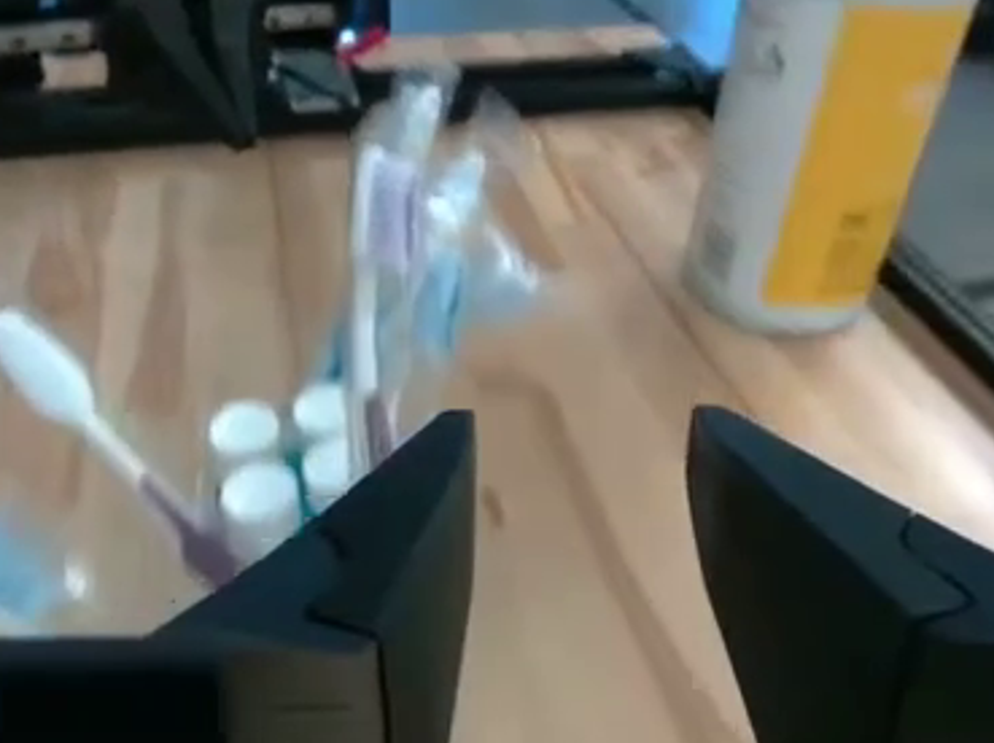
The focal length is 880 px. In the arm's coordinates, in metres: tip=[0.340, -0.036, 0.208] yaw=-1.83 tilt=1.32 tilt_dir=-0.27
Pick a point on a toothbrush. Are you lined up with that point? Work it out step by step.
Toothbrush: pixel (44, 370)
Spot straight below the gripper: below the picture
Offset right in the picture ≈ -0.114 m
Offset up in the picture ≈ 0.071 m
Picture right, in the arm's axes = (cos(yaw), sin(yaw)) = (cos(-1.83), sin(-1.83)) = (-0.256, -0.967)
Picture up, in the arm's axes = (-sin(yaw), cos(yaw)) = (0.967, -0.256)
Move = offset right × picture right + offset up × picture up = -0.114 × (-0.256, -0.967) + 0.071 × (0.967, -0.256) = (0.098, 0.092) m
Goal = tip + move = (0.340, -0.036) + (0.098, 0.092) = (0.438, 0.056) m
Distance to move = √(0.098² + 0.092²) = 0.134 m
Lined up (within 0.02 m)? 0.134 ≥ 0.02, so no
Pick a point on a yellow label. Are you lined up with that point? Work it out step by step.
Yellow label: pixel (901, 41)
Spot straight below the gripper: below the picture
Offset right in the picture ≈ 0.163 m
Offset up in the picture ≈ 0.308 m
Picture right, in the arm's axes = (cos(yaw), sin(yaw)) = (cos(-1.83), sin(-1.83)) = (-0.256, -0.967)
Picture up, in the arm's axes = (-sin(yaw), cos(yaw)) = (0.967, -0.256)
Move = offset right × picture right + offset up × picture up = 0.163 × (-0.256, -0.967) + 0.308 × (0.967, -0.256) = (0.256, -0.236) m
Goal = tip + move = (0.340, -0.036) + (0.256, -0.236) = (0.596, -0.272) m
Distance to move = √(0.256² + (-0.236)²) = 0.348 m
Lined up (within 0.02 m)? 0.348 ≥ 0.02, so no
